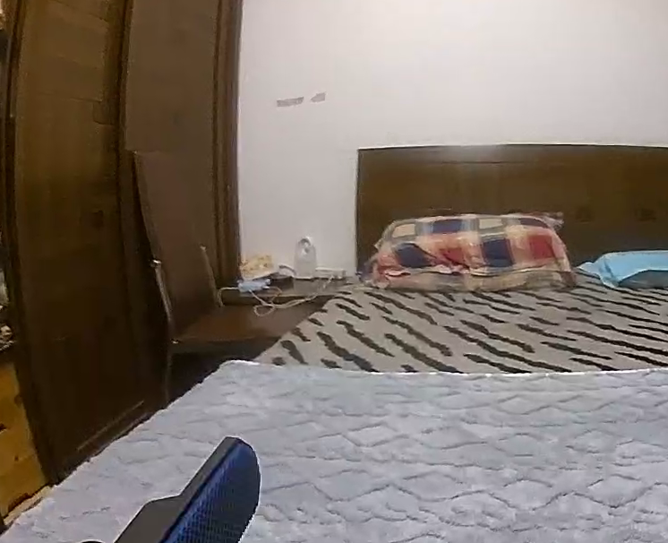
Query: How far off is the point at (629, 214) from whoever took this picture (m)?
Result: About 1.863 metres.
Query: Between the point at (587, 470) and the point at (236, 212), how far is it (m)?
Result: About 2.001 metres.
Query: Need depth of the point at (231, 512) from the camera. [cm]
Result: About 10.4 centimetres.
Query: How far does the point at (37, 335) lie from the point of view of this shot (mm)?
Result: About 1290 millimetres.
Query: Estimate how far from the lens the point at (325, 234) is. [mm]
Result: About 2260 millimetres.
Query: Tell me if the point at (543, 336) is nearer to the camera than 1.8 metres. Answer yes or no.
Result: Yes.
